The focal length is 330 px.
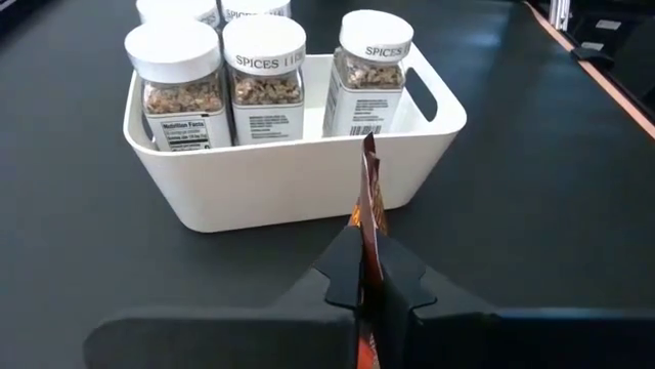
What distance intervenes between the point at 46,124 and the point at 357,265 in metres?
0.312

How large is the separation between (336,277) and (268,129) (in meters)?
0.148

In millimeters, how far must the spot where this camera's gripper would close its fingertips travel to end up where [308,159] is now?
82

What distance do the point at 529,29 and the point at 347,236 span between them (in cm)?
59.8

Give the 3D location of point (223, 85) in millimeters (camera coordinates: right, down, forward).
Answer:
(-60, -58, 187)

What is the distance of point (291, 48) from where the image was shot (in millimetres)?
174

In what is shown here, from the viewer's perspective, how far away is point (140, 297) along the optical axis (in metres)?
0.192

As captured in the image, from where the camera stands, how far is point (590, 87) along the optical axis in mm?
427

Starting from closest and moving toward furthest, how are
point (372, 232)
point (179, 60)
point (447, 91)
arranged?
point (372, 232)
point (179, 60)
point (447, 91)

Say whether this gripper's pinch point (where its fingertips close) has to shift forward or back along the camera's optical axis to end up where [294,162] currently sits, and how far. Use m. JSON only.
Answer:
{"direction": "forward", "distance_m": 0.070}

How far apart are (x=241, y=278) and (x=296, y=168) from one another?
8.0 cm

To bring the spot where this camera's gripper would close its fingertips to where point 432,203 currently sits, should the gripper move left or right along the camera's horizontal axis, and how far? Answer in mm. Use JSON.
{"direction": "right", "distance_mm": 71}

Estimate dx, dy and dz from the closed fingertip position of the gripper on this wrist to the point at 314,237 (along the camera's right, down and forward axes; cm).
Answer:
(-2.1, 1.5, 12.3)

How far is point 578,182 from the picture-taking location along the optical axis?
11.92 inches

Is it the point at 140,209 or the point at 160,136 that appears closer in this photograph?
the point at 160,136

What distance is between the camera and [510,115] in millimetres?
361

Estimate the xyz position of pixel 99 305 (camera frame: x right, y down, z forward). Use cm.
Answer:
(-13.0, 6.7, 18.5)

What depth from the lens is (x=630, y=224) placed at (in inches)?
10.87

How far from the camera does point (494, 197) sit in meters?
0.277

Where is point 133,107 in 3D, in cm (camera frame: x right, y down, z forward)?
(-10.5, -4.3, 17.6)

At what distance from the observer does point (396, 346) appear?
0.071 metres

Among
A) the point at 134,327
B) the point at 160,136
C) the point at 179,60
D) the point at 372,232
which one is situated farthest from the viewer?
the point at 160,136

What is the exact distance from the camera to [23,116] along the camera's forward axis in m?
0.269

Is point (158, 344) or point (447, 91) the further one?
point (447, 91)

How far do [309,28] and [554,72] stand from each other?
1.095 ft

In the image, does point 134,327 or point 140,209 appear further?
point 140,209

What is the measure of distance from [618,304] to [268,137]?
26.1 cm
